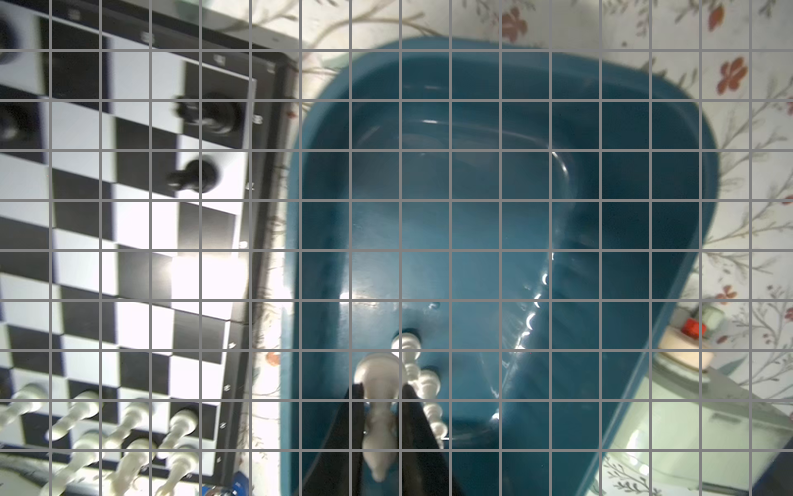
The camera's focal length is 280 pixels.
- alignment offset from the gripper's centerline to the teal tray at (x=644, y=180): 0.118m right, then 0.055m up
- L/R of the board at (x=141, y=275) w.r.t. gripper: left
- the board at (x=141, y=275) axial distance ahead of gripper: 0.074m
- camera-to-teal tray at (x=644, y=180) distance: 0.124m
